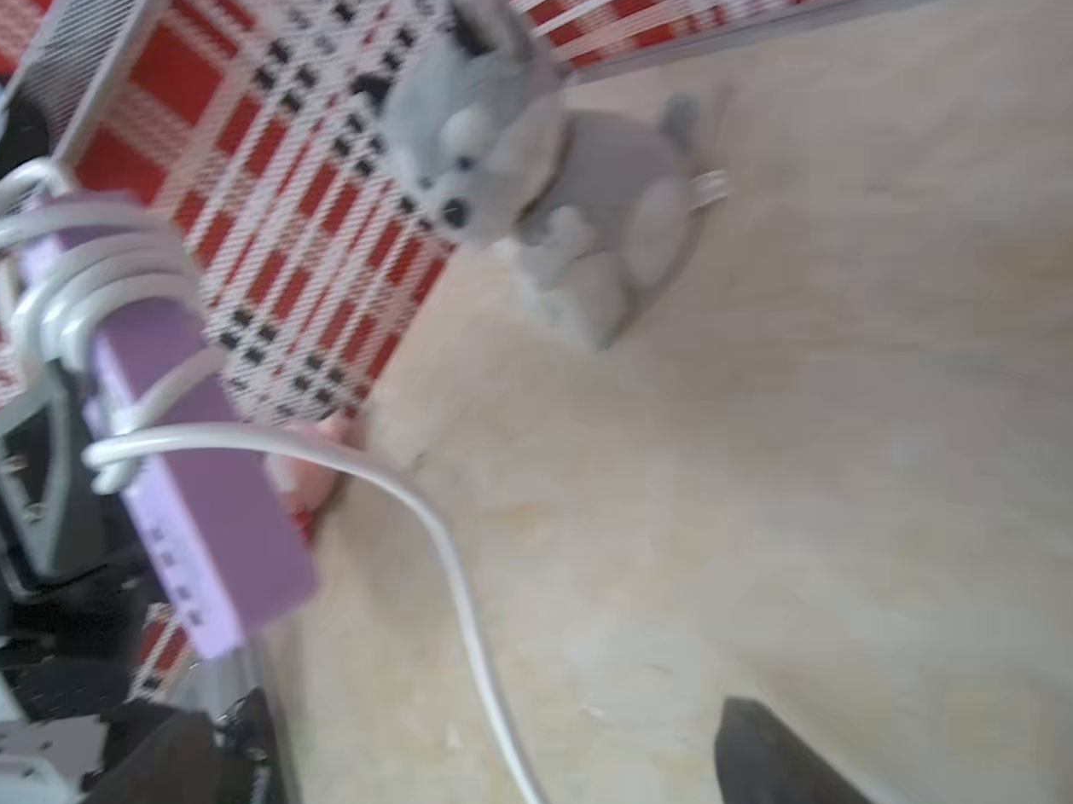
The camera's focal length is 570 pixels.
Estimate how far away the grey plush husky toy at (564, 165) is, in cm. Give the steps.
Actual size ≈ 21.8 cm
Edges: (431, 46), (677, 265)
Apparent size = √((677 - 431)² + (265 - 46)²) = 329 px
Depth = focal length × actual size / apparent size = 570 × 21.8 / 329 = 37.8 cm
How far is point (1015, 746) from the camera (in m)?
0.205
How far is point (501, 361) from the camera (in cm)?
55.1
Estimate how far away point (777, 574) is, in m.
0.289
